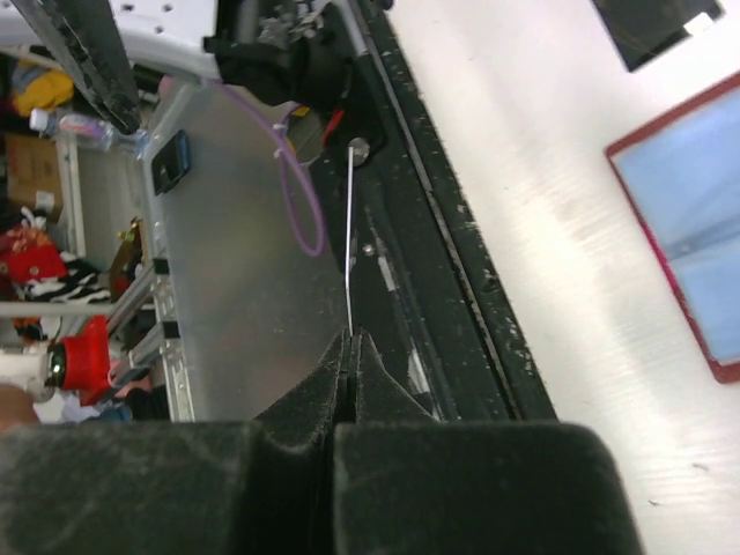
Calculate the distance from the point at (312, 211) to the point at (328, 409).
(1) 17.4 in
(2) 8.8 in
1
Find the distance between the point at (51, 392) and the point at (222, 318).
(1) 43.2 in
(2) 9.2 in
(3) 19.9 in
3
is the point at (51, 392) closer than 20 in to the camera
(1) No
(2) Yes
1
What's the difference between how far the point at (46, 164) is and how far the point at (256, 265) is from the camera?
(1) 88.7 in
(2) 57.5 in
2
